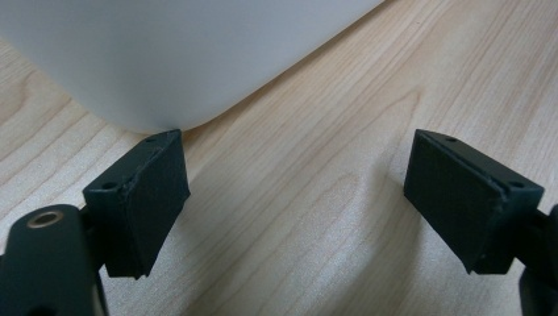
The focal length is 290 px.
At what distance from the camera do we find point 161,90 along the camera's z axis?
0.077 meters

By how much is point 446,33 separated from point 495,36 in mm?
23

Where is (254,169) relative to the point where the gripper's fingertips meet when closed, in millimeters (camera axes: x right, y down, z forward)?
(-14, 9, -2)

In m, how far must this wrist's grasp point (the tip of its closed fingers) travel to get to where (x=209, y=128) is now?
0.033

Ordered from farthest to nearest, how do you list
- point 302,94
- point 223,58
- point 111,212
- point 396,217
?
point 302,94 > point 396,217 > point 223,58 > point 111,212

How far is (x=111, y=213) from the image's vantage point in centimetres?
5.7

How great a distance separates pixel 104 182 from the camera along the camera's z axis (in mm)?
59

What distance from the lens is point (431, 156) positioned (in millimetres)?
77

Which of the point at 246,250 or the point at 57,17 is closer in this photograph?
the point at 57,17

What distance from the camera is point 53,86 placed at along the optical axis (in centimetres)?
12.0

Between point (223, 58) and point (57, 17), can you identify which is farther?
point (223, 58)

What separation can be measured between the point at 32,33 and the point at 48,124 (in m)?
0.066

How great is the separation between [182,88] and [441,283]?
0.099 metres

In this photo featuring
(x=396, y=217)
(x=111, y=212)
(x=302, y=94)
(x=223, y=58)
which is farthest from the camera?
(x=302, y=94)

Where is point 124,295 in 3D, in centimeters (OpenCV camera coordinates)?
(-4.8, 4.3, 8.9)

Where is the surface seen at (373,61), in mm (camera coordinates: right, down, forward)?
(42, -43, 126)

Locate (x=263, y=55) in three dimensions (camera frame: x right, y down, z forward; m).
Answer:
(-0.005, -0.032, 0.090)

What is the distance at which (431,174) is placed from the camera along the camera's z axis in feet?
0.251

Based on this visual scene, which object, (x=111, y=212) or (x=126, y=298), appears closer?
(x=111, y=212)

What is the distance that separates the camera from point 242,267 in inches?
3.63

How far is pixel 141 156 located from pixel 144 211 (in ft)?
0.050

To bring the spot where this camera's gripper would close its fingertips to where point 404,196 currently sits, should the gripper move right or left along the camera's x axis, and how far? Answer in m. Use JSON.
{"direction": "right", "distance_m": 0.040}

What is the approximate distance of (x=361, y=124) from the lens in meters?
0.113

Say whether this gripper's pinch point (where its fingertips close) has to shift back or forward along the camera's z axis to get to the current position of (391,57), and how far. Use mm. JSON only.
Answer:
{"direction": "forward", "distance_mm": 20}

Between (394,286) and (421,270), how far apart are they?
1.1cm

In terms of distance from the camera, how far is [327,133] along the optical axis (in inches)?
4.40

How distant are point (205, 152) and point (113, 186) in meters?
0.051
